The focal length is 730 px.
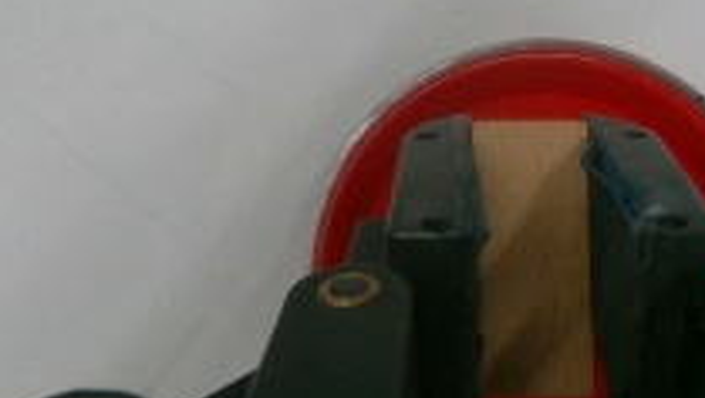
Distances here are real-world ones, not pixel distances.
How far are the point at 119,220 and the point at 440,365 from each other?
9.4 cm

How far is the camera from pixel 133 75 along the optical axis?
157 millimetres

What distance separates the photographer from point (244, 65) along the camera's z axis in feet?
0.492

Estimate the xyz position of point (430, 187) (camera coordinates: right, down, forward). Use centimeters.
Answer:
(0.9, -0.1, 8.6)

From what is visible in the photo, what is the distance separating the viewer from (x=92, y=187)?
15.6cm

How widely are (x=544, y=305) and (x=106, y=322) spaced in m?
0.095

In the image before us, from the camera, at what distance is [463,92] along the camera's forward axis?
4.80 inches

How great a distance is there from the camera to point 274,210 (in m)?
0.145

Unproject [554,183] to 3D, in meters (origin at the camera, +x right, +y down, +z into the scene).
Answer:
(0.026, -0.002, 0.093)

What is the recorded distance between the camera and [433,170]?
3.55 inches

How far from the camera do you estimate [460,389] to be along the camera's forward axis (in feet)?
0.259

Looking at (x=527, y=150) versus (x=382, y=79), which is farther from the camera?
(x=382, y=79)

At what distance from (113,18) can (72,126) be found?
0.023 meters

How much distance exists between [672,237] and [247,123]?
95mm

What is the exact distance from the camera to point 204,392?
0.145 metres

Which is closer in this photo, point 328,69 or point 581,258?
point 581,258

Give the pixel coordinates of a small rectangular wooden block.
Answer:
(538,247)

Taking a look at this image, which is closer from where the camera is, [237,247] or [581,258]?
[581,258]
